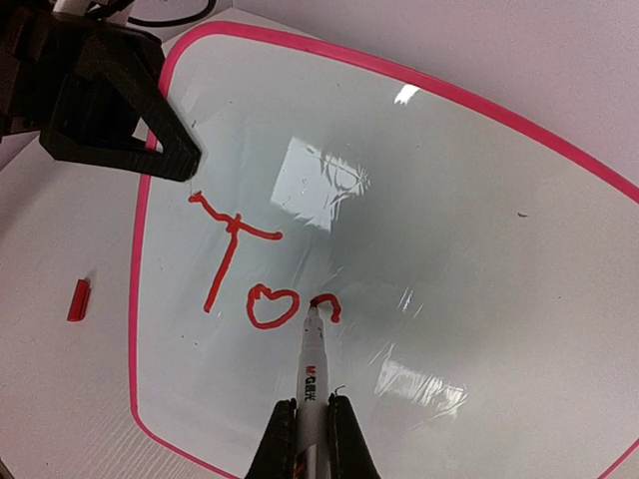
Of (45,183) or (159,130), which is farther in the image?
(45,183)

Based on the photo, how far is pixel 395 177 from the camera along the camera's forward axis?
0.14 metres

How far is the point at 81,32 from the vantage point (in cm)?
11.4

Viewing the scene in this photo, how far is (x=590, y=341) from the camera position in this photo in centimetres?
13.7

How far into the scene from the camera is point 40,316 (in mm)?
267

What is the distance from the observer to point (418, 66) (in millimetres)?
472

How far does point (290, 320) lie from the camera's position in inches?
6.57

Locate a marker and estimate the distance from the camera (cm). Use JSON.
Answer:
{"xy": [311, 357], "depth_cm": 10.9}

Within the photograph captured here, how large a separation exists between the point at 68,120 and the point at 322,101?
0.407ft

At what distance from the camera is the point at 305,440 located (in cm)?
7.6

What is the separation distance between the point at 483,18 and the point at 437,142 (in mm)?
371

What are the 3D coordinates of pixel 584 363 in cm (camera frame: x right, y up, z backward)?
(15.1, -6.9, -14.1)

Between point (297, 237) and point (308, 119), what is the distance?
0.05 meters

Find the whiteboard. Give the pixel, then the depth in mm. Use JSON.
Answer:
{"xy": [449, 230], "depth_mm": 140}

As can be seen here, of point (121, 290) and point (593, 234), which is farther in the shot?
point (121, 290)

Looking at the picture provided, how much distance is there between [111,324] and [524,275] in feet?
1.06

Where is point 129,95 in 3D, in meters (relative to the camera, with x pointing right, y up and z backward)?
(-0.083, 0.065, -0.130)

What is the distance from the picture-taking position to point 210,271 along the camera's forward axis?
169 millimetres

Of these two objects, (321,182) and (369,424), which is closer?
(321,182)
